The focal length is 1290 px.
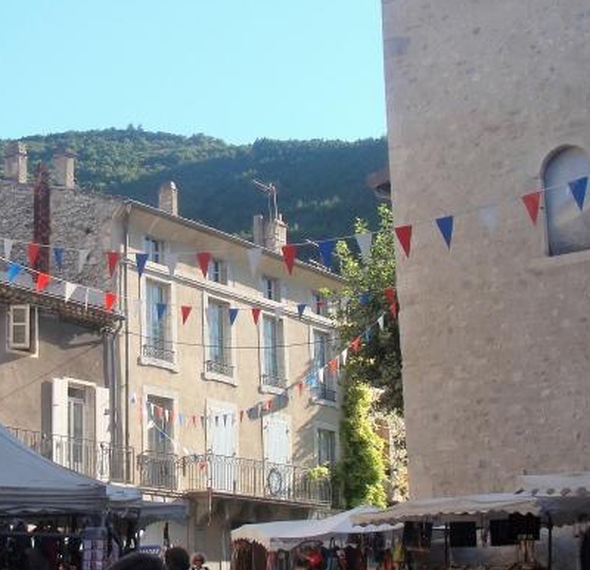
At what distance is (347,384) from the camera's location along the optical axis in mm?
28798

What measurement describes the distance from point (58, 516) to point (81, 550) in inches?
13.3

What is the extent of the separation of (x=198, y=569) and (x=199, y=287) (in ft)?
32.6

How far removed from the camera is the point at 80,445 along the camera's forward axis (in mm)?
23279

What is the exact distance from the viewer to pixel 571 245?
15.8m

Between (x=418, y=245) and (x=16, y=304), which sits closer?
(x=418, y=245)

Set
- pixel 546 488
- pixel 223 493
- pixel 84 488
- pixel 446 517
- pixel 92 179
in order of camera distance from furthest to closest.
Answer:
pixel 92 179
pixel 223 493
pixel 446 517
pixel 546 488
pixel 84 488

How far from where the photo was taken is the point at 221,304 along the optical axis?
2792 cm

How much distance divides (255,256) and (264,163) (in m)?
45.0

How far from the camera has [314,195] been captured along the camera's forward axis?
5459 cm

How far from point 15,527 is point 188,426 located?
51.8ft

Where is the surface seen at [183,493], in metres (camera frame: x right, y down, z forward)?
(-2.22, 4.15, 25.83)

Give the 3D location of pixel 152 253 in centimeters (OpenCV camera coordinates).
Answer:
(-274, -61, 2493)

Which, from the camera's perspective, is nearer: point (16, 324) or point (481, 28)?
point (481, 28)

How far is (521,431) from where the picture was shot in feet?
51.7

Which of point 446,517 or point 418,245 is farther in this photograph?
point 418,245

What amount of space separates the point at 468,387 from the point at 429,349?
78 centimetres

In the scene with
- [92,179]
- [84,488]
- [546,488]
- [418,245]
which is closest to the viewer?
[84,488]

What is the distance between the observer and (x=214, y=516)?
2705 centimetres

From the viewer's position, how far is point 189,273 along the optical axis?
26978mm

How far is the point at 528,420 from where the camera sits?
51.6 ft

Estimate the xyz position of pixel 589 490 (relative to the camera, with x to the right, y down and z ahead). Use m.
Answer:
(2.67, 1.87, 11.76)

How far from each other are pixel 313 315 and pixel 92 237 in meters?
7.55
